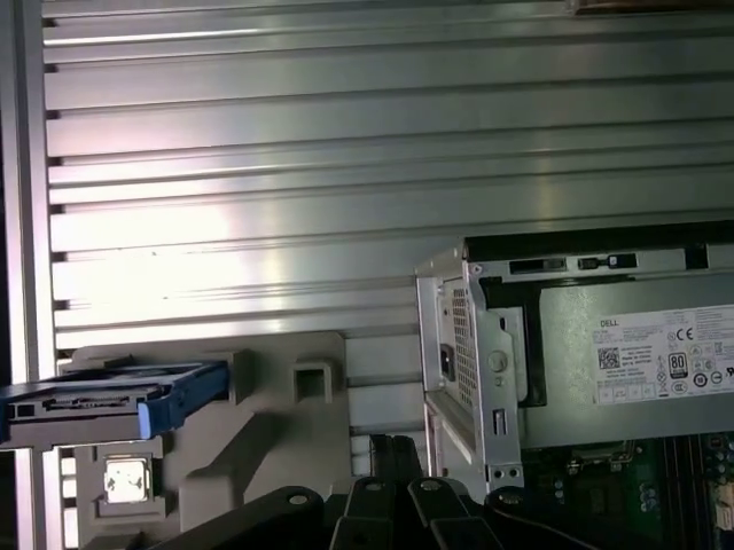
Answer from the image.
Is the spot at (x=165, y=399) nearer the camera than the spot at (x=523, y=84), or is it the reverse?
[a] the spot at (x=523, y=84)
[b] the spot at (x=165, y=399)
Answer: [b] the spot at (x=165, y=399)
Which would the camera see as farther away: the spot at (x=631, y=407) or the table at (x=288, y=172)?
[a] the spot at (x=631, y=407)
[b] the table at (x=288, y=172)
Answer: [b] the table at (x=288, y=172)
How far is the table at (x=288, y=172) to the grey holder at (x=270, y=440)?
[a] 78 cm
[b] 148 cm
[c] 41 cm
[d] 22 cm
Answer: [d] 22 cm
